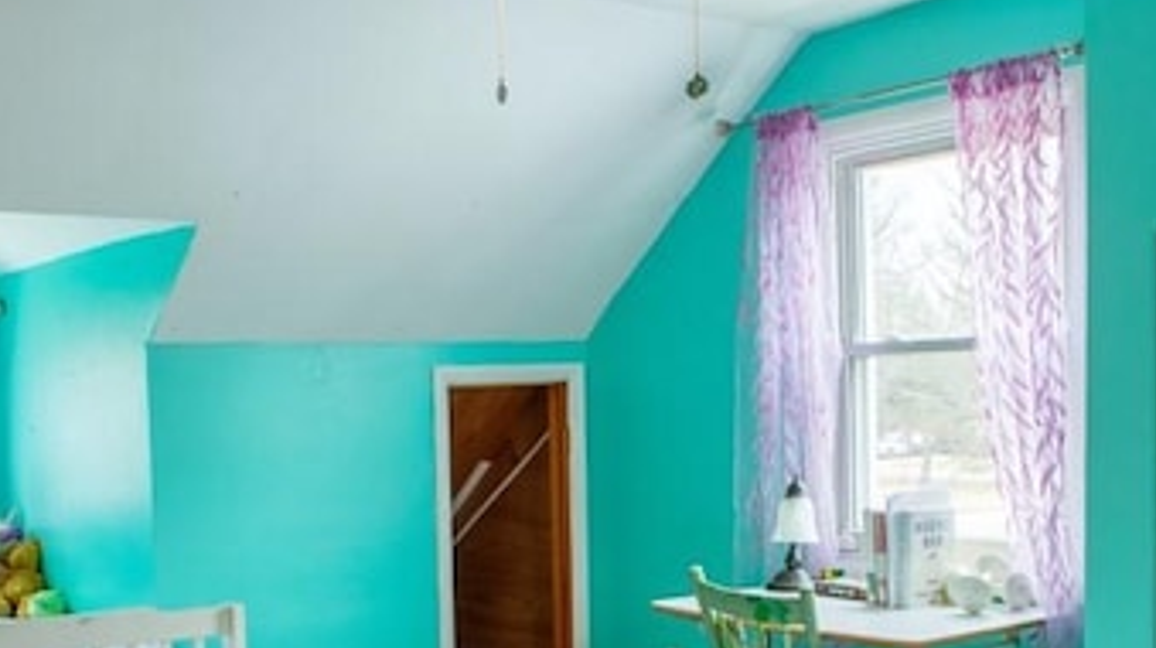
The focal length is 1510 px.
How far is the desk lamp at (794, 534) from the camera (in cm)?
438.7
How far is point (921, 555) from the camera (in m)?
4.035
